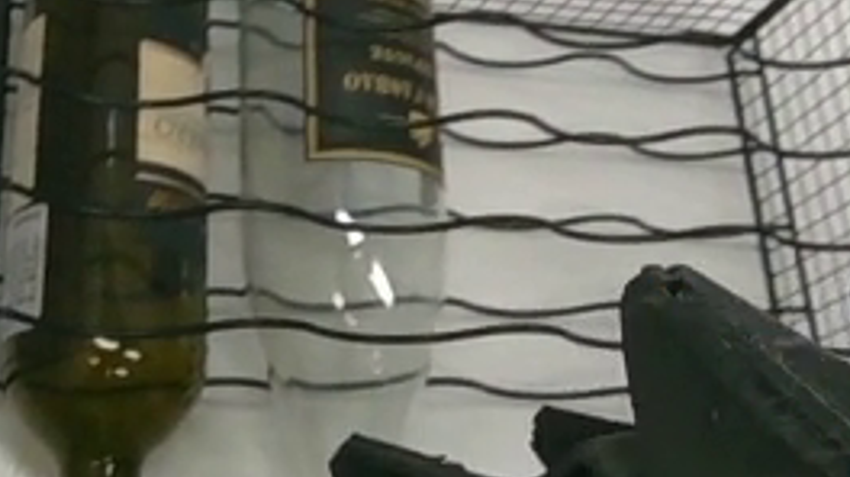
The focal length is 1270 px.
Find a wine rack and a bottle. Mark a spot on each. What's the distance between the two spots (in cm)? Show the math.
Wine rack: pixel (700, 69), depth ≈ 64.7 cm
Bottle: pixel (107, 230), depth ≈ 44.5 cm
Gap in the image plane ≈ 27.5 cm
Depth gap = 64.7 - 44.5 = 20.2 cm
Straight-line distance = sqrt(gap in the image plane^2 + depth gap^2) = sqrt(27.5^2 + 20.2^2) = 34.1 cm
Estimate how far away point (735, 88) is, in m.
0.648
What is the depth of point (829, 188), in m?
0.639
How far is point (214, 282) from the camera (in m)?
0.533
